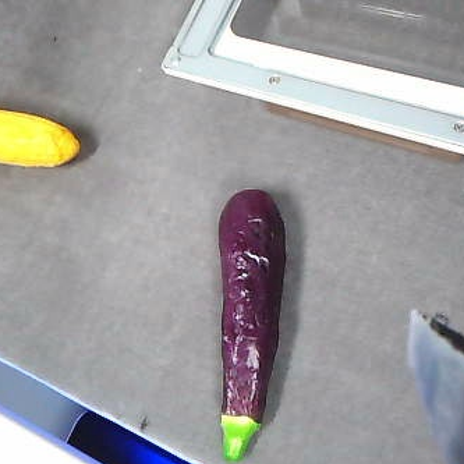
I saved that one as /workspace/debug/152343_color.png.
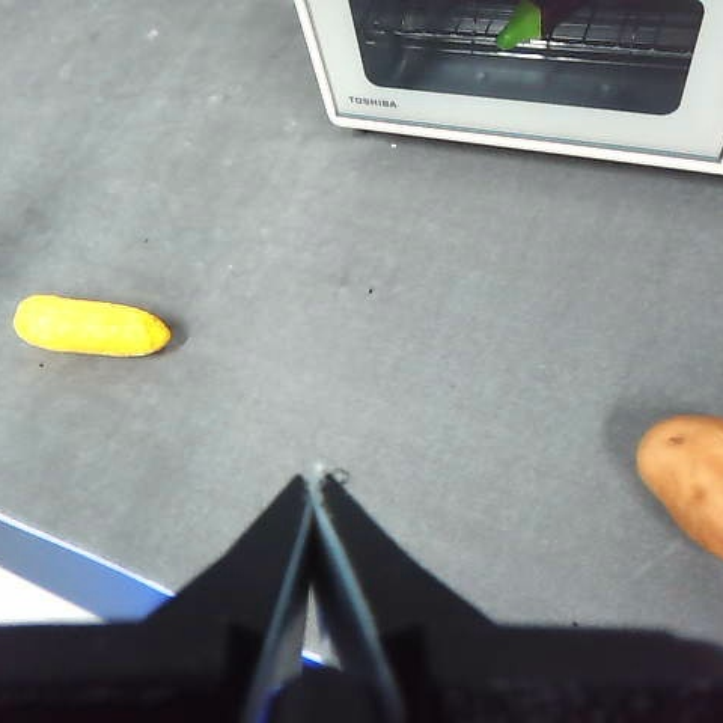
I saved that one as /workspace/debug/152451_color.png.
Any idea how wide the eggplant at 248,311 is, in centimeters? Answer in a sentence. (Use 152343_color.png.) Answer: The real-world width of the eggplant at 248,311 is close to 3.6 cm.
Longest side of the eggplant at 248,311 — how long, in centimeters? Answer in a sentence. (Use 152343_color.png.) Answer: The object referred to as the eggplant at 248,311 is roughly 15.8 cm long.
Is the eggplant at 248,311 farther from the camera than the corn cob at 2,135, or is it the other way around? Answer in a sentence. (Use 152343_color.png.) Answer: Of the pair the eggplant at 248,311 and the corn cob at 2,135, the one farther out is the corn cob.
